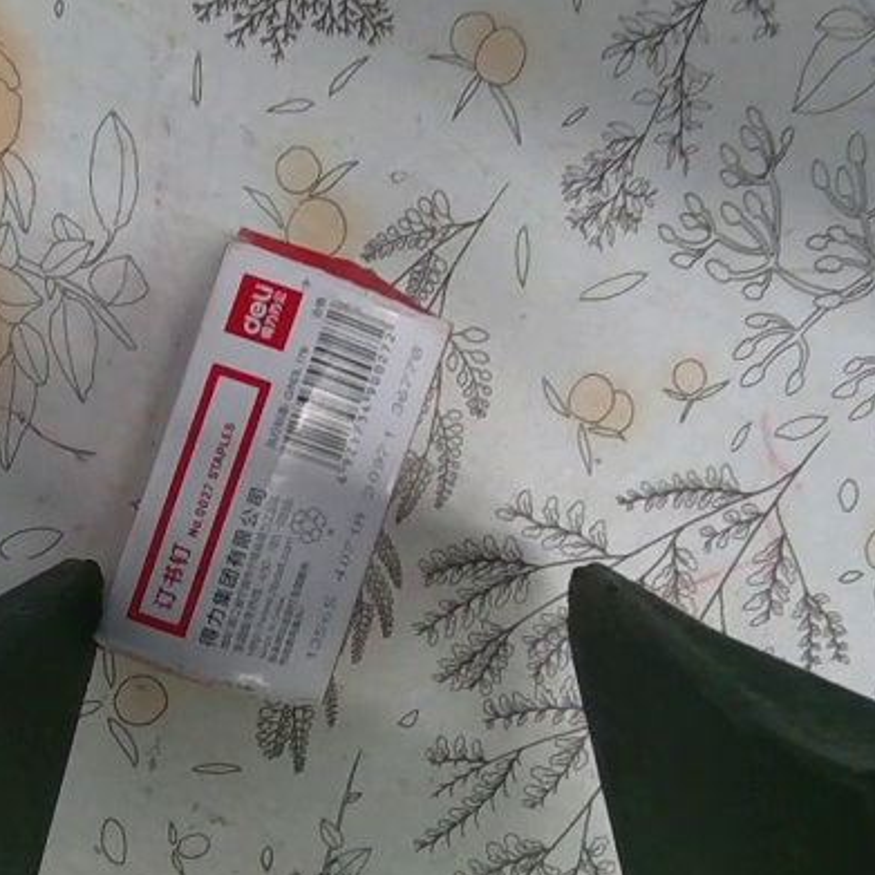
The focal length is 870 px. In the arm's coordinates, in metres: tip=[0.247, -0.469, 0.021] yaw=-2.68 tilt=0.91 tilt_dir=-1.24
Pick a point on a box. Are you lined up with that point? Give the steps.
Box: pixel (309, 374)
Spot straight below the gripper: (329, 579)
Offset right in the picture ≈ -0.004 m
Offset up in the picture ≈ 0.034 m
Picture right, in the arm's axes = (cos(yaw), sin(yaw)) = (cos(-2.68), sin(-2.68)) = (-0.895, -0.445)
Picture up, in the arm's axes = (-sin(yaw), cos(yaw)) = (0.445, -0.895)
Move = offset right · picture right + offset up · picture up = -0.004 · (-0.895, -0.445) + 0.034 · (0.445, -0.895) = (0.019, -0.029) m
New position = tip + move = (0.247, -0.469) + (0.019, -0.029) = (0.266, -0.498) m
Distance to move = √(0.019² + (-0.029)²) = 0.035 m
Lined up (within 0.02 m)? 0.035 ≥ 0.02, so no
